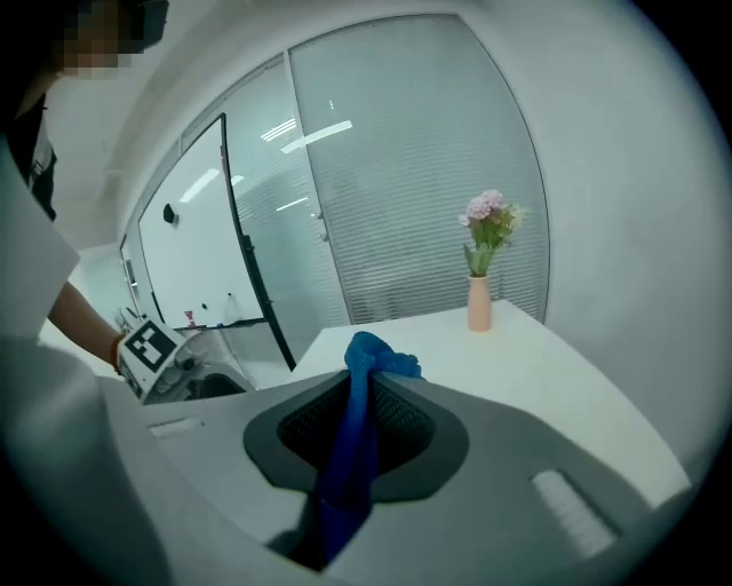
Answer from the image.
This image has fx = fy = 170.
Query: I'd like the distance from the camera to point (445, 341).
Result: approx. 35.4 centimeters
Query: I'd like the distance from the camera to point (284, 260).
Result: approx. 84.4 centimeters
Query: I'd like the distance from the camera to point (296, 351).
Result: approx. 102.1 centimeters
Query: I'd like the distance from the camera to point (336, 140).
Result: approx. 61.6 centimeters
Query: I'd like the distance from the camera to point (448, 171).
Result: approx. 58.0 centimeters
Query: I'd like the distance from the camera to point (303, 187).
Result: approx. 70.8 centimeters
